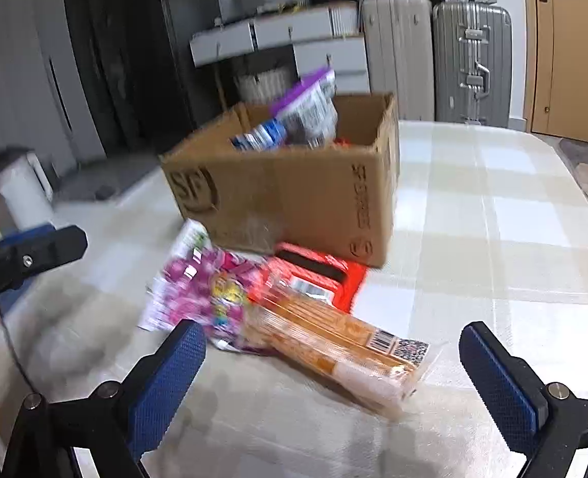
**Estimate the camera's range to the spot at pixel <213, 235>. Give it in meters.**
It's 0.336 meters away.

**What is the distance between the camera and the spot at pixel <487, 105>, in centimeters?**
Around 129.1 centimeters.

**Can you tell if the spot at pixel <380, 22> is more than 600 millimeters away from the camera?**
Yes

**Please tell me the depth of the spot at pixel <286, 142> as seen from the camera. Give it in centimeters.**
Maybe 29.6 centimeters.

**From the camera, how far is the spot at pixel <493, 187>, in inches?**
About 13.5 inches from the camera.

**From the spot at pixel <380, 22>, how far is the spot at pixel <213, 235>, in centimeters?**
Best guess: 149.6 centimeters.

